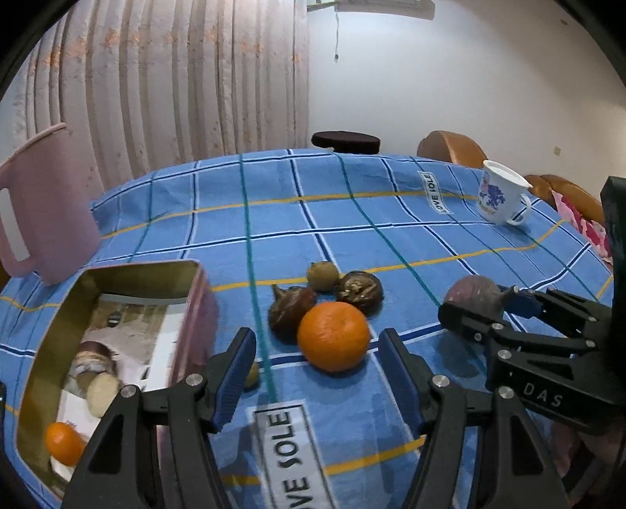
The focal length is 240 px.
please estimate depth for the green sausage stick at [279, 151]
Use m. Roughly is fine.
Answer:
not in this picture
Going by depth from the camera, is pixel [254, 376] the nearer one relative to pixel [504, 267]?
Answer:
yes
is there an orange here
Answer:
yes
Estimate depth: the open tin at [194, 305]. Use m. Roughly is fine.
Answer:
0.14
Find a small greenish-brown fruit. Give the pixel, then the depth in m.
Answer:
[322, 275], 0.20 m
Quick one: depth of the dark brown fruit at [290, 309], in m? Roughly is fine.
Answer:
0.16
